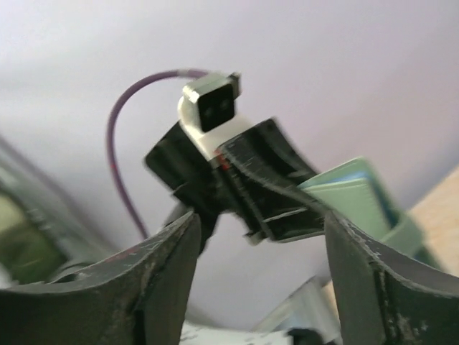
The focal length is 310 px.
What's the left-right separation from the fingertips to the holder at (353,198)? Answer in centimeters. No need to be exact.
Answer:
right by 6 cm
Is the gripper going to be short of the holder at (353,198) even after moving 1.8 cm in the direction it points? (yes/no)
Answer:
yes
